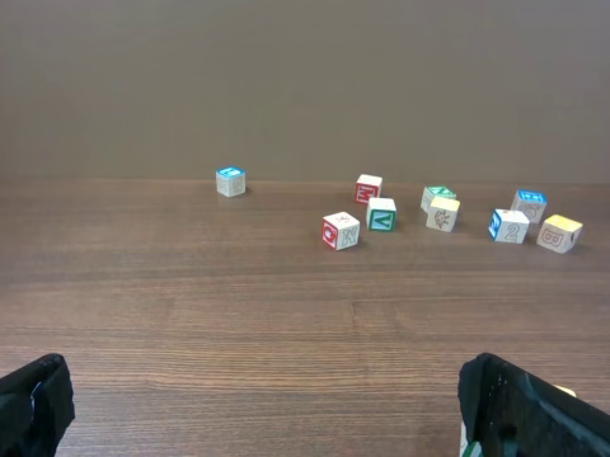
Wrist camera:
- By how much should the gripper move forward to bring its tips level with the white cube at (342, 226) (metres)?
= 0.334
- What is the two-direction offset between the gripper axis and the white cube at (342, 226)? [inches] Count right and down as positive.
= (2.9, 4.8)
